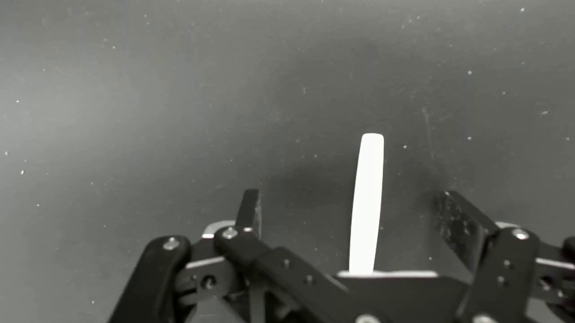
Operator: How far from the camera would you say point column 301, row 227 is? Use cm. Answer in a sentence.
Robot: Point column 301, row 227 appears at a camera distance of 18.2 cm.
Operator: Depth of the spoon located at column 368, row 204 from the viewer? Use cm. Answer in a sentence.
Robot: The image puts the spoon located at column 368, row 204 at a depth of 17.1 cm.
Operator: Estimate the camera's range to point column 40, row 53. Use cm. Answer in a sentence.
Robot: From where the picture was taken, point column 40, row 53 is about 16.5 cm away.
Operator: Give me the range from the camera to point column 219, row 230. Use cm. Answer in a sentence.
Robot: The camera's distance to point column 219, row 230 comes out to 11.6 cm.
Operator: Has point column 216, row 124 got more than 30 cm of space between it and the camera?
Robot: no
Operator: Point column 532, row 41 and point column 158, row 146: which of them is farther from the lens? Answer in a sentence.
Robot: Given point column 532, row 41 and point column 158, row 146, the farther one from the lens is point column 158, row 146.
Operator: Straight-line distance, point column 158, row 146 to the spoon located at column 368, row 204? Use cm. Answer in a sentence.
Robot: Point column 158, row 146 and the spoon located at column 368, row 204 sit about 11.4 cm from each other.
